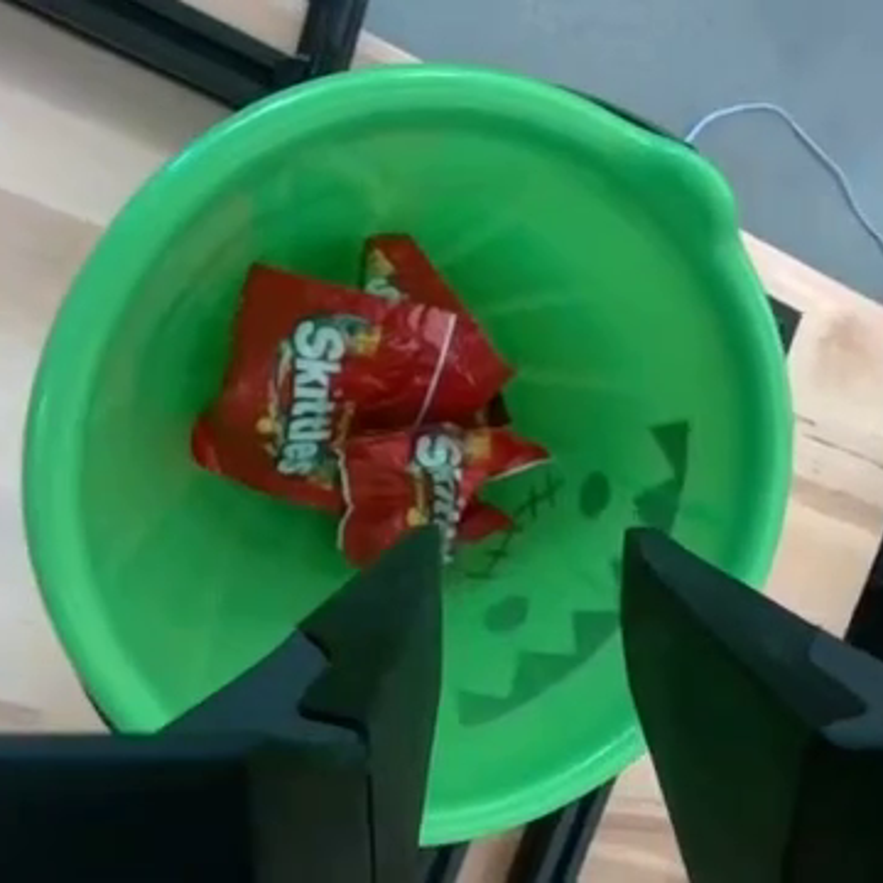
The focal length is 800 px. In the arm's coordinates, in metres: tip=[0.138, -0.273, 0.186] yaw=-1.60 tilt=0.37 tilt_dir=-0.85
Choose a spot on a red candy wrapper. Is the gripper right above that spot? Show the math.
Red candy wrapper: pixel (349, 359)
Where the gripper would land: (383, 448)
Gap right in the image ≈ -0.010 m
Gap up in the image ≈ 0.027 m
Image right, in the arm's axes = (cos(yaw), sin(yaw)) = (cos(-1.60), sin(-1.60)) = (-0.029, -1.000)
Image up, in the arm's axes = (-sin(yaw), cos(yaw)) = (1.000, -0.029)
Move = gap right · image right + gap up · image up = -0.010 · (-0.029, -1.000) + 0.027 · (1.000, -0.029) = (0.027, 0.009) m
Target = tip + move = (0.138, -0.273) + (0.027, 0.009) = (0.165, -0.264) m
Distance to move = √(0.027² + 0.009²) = 0.028 m
Lined up (within 0.02 m)? 0.028 ≥ 0.02, so no
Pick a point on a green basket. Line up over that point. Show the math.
Green basket: pixel (567, 212)
Where the gripper would land: (383, 448)
Gap right in the image ≈ 0.039 m
Gap up in the image ≈ 0.064 m
Image right, in the arm's axes = (cos(yaw), sin(yaw)) = (cos(-1.60), sin(-1.60)) = (-0.029, -1.000)
Image up, in the arm's axes = (-sin(yaw), cos(yaw)) = (1.000, -0.029)
Move = gap right · image right + gap up · image up = 0.039 · (-0.029, -1.000) + 0.064 · (1.000, -0.029) = (0.063, -0.041) m
Target = tip + move = (0.138, -0.273) + (0.063, -0.041) = (0.201, -0.314) m
Distance to move = √(0.063² + (-0.041)²) = 0.075 m
Lined up already (within 0.02 m)? 0.075 ≥ 0.02, so no
